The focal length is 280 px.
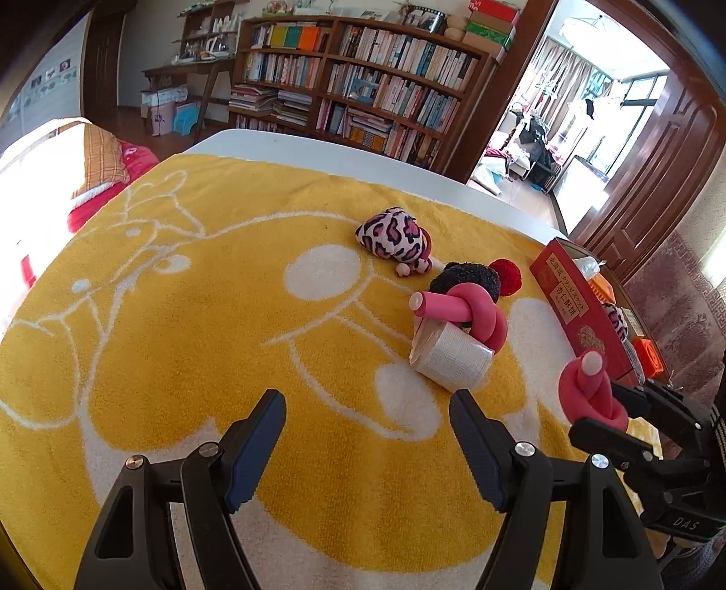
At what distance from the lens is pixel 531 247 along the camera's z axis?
0.371m

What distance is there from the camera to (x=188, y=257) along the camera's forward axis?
7.36 inches

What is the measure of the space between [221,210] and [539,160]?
464.7 cm

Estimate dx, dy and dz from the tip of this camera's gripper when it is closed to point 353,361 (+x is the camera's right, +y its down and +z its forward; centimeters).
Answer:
(-0.9, -0.8, 4.5)

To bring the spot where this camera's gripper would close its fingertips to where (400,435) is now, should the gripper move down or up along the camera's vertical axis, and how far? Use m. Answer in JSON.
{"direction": "down", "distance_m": 0.033}

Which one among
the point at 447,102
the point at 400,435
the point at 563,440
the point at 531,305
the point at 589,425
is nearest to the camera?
the point at 589,425

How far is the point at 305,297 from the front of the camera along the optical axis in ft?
0.648

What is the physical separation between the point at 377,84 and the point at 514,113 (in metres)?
3.386

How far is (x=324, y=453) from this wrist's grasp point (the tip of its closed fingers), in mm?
43

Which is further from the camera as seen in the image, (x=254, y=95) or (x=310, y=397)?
(x=254, y=95)

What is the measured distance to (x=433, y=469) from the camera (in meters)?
0.144

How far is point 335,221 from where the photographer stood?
10.48 inches

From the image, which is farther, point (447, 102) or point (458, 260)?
point (447, 102)

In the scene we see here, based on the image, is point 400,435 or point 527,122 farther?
point 527,122

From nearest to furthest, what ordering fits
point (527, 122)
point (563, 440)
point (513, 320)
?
point (563, 440) < point (513, 320) < point (527, 122)

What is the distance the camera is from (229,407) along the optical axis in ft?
0.443

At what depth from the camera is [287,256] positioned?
0.218 metres

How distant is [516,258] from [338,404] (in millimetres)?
314

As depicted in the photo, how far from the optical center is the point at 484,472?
75 millimetres

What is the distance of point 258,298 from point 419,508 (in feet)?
0.552

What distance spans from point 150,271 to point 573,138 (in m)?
4.692

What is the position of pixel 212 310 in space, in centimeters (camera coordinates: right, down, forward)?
(-10.4, -0.6, 16.7)

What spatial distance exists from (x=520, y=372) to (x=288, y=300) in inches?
7.73

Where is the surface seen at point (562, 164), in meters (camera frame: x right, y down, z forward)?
(2.912, -2.312, 2.934)

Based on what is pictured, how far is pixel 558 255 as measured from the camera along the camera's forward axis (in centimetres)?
28.4

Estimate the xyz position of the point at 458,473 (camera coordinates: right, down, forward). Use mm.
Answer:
(55, 94, 146)

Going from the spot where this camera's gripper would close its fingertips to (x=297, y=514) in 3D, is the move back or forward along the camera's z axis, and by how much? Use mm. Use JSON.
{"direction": "back", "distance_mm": 20}
